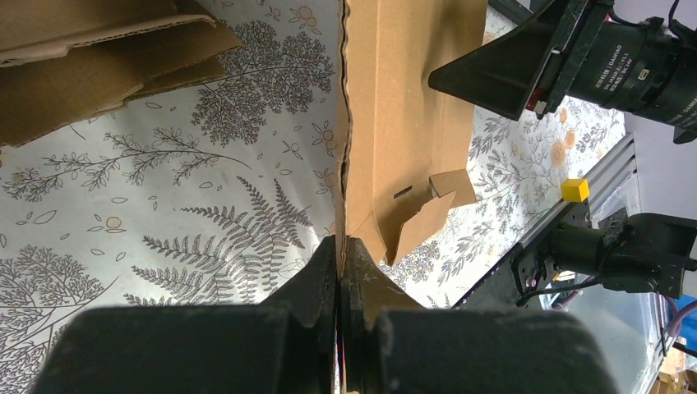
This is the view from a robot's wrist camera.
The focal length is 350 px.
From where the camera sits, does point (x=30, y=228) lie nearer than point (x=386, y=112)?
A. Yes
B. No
A

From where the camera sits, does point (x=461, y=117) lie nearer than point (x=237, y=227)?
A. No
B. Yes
A

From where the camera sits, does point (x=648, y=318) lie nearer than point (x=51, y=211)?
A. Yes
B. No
B

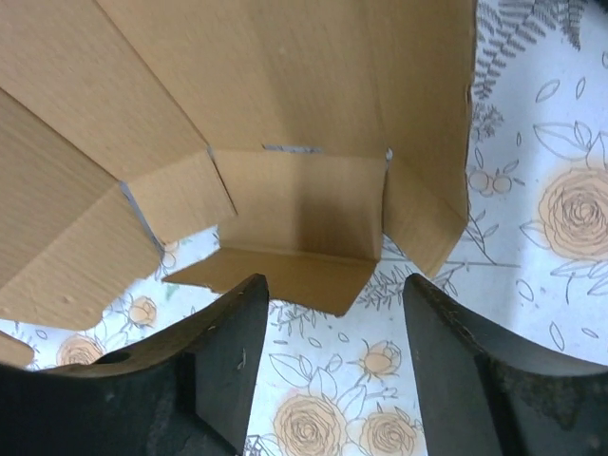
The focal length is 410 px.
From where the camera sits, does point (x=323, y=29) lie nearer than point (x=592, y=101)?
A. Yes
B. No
A

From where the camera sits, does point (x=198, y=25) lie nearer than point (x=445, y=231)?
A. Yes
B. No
A

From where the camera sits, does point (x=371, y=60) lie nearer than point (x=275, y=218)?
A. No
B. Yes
B

